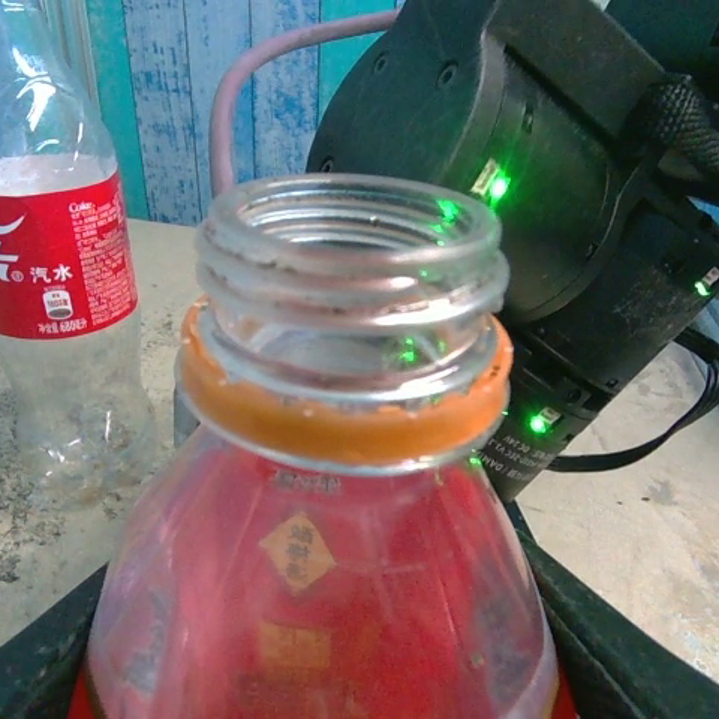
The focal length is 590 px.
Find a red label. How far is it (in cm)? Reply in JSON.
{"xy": [50, 258], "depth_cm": 23.7}
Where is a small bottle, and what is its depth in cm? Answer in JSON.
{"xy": [27, 153], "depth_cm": 22.3}
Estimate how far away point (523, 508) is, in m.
0.324
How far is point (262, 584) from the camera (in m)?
0.065
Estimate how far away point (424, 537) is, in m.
0.068
